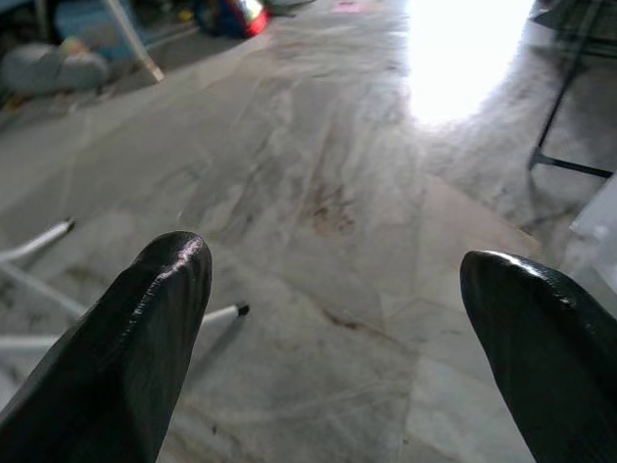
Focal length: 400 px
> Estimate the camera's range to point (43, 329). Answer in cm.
approximately 86.7 cm
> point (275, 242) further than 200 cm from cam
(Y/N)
N
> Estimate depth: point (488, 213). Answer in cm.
approximately 100.1 cm
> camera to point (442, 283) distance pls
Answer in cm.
approximately 88.2 cm
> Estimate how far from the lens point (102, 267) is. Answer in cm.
approximately 95.3 cm
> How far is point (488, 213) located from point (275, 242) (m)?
approximately 0.542 m
